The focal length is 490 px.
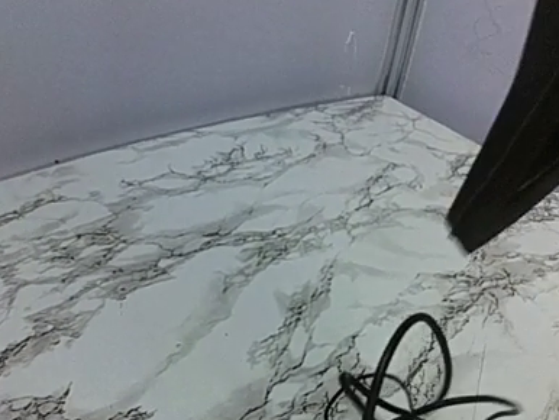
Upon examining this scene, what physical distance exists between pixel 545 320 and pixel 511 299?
0.035 m

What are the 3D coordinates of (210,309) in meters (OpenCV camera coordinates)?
(-0.050, 0.070, 0.343)

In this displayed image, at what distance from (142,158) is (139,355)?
0.264 meters

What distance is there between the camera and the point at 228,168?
51.0cm

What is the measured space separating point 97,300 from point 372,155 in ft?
1.190

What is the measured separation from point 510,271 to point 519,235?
71 millimetres

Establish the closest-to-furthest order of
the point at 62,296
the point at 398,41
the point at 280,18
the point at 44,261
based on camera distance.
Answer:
the point at 62,296 → the point at 44,261 → the point at 280,18 → the point at 398,41

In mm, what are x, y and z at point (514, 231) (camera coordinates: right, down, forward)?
(247, 20, 473)

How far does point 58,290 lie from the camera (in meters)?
0.340

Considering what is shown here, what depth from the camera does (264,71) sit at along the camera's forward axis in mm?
645

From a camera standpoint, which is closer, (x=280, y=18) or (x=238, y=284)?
(x=238, y=284)

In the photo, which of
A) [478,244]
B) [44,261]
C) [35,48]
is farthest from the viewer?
[35,48]

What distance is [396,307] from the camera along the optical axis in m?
0.360

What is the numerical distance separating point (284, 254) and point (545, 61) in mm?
329

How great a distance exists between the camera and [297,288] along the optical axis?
1.207 ft

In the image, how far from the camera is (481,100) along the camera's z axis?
69.5 centimetres

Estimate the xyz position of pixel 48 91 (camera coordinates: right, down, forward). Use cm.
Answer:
(-24.5, -12.6, 47.2)

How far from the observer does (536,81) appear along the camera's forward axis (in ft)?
0.278

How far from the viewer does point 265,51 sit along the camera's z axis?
0.626 metres

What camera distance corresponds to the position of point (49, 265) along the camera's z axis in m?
0.361

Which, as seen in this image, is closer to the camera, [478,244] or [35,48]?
[478,244]

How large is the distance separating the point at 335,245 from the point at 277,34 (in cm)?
33.9

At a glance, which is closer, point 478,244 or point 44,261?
point 478,244
